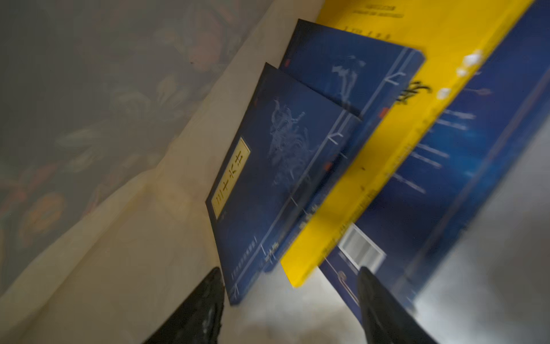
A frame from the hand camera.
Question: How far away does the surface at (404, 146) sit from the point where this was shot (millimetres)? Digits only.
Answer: 106

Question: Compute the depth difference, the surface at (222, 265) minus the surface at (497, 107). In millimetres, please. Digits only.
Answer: 80

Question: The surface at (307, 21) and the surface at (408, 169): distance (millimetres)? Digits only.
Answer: 149

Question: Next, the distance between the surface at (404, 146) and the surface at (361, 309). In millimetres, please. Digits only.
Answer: 80

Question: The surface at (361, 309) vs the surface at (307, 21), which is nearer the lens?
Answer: surface at (361, 309)

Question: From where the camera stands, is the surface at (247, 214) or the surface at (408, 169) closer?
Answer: surface at (408, 169)

